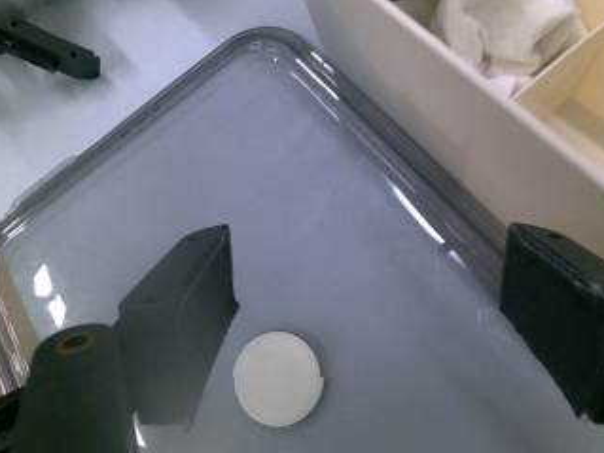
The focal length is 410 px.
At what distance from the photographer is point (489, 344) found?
147 mm

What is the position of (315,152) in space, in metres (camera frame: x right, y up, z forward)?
(0.006, 0.034, 0.188)

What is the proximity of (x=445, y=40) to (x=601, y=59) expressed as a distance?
5.8cm

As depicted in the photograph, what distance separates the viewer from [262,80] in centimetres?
20.7

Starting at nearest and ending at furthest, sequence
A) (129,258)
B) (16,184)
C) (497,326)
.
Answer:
(497,326) < (129,258) < (16,184)

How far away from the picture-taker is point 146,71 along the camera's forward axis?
230mm

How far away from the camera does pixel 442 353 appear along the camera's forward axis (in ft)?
0.492

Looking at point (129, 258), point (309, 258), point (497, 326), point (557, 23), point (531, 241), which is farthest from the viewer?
point (129, 258)

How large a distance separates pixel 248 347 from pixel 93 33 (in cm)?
20.9

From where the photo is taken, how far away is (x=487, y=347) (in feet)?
0.480

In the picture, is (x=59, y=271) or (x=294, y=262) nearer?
(x=294, y=262)

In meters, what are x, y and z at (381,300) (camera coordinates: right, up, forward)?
(0.032, -0.029, 0.161)

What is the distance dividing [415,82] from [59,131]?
0.648 ft

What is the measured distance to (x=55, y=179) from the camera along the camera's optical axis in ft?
0.721

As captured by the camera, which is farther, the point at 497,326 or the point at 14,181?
the point at 14,181

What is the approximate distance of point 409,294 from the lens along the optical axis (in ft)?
0.522

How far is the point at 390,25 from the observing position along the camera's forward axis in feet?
0.386

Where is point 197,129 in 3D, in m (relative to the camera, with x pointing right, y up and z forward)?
(-0.051, 0.048, 0.208)

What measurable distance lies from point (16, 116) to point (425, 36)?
0.787 feet

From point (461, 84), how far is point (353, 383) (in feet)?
0.365

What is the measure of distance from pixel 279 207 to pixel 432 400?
3.93 inches

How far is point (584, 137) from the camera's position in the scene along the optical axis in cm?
15.8

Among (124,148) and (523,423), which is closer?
(523,423)
